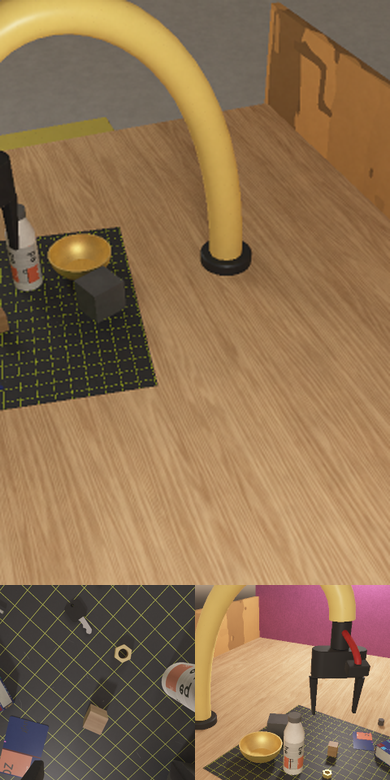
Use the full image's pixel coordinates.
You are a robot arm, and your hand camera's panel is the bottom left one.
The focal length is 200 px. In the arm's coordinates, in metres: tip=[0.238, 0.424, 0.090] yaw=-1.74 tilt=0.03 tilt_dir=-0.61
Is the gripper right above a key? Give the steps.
Key: at (77, 613)
Where the gripper would land: (101, 723)
Gap right in the picture ~ -0.028 m
Gap up in the picture ~ 0.128 m
Picture right, in the arm's axes = (cos(yaw), sin(yaw)) = (cos(-1.74), sin(-1.74)) = (-0.168, -0.986)
Picture up, in the arm's axes = (-sin(yaw), cos(yaw)) = (0.986, -0.168)
Move = gap right * picture right + gap up * picture up = -0.028 * (-0.168, -0.986) + 0.128 * (0.986, -0.168) = (0.131, 0.006) m
Target = tip + move = (0.238, 0.424) + (0.131, 0.006) = (0.369, 0.430) m
Distance to move = sqrt(0.131**2 + 0.006**2) = 0.131 m
Lined up (within 0.02 m)? 0.131 >= 0.02, so no
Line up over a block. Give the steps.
Block: at (95, 719)
Where the gripper would land: (101, 723)
Gap right in the picture ~ -0.007 m
Gap up in the picture ~ 0.004 m
Picture right, in the arm's axes = (cos(yaw), sin(yaw)) = (cos(-1.74), sin(-1.74)) = (-0.168, -0.986)
Picture up, in the arm's axes = (-sin(yaw), cos(yaw)) = (0.986, -0.168)
Move = gap right * picture right + gap up * picture up = -0.007 * (-0.168, -0.986) + 0.004 * (0.986, -0.168) = (0.005, 0.006) m
Target = tip + move = (0.238, 0.424) + (0.005, 0.006) = (0.243, 0.430) m
Distance to move = sqrt(0.005**2 + 0.006**2) = 0.008 m
Lined up already (within 0.02 m)? 0.008 < 0.02, so yes
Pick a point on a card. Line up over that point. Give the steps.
Card: at (22, 746)
Where the gripper would land: (101, 723)
Gap right in the picture ~ -0.107 m
Gap up in the picture ~ -0.046 m
Picture right, in the arm's axes = (cos(yaw), sin(yaw)) = (cos(-1.74), sin(-1.74)) = (-0.168, -0.986)
Picture up, in the arm's axes = (-sin(yaw), cos(yaw)) = (0.986, -0.168)
Move = gap right * picture right + gap up * picture up = -0.107 * (-0.168, -0.986) + (-0.046) * (0.986, -0.168) = (-0.027, 0.113) m
Target = tip + move = (0.238, 0.424) + (-0.027, 0.113) = (0.211, 0.537) m
Distance to move = sqrt((-0.027)**2 + 0.113**2) = 0.116 m
Lined up already (within 0.02 m)? 0.116 >= 0.02, so no
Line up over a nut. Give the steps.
Nut: at (127, 656)
Where the gripper would land: (101, 723)
Gap right in the picture ~ 0.032 m
Gap up in the picture ~ 0.078 m
Picture right, in the arm's axes = (cos(yaw), sin(yaw)) = (cos(-1.74), sin(-1.74)) = (-0.168, -0.986)
Picture up, in the arm's axes = (-sin(yaw), cos(yaw)) = (0.986, -0.168)
Move = gap right * picture right + gap up * picture up = 0.032 * (-0.168, -0.986) + 0.078 * (0.986, -0.168) = (0.072, -0.045) m
Target = tip + move = (0.238, 0.424) + (0.072, -0.045) = (0.310, 0.379) m
Distance to move = sqrt(0.072**2 + (-0.045)**2) = 0.085 m
Lined up already (within 0.02 m)? 0.085 >= 0.02, so no
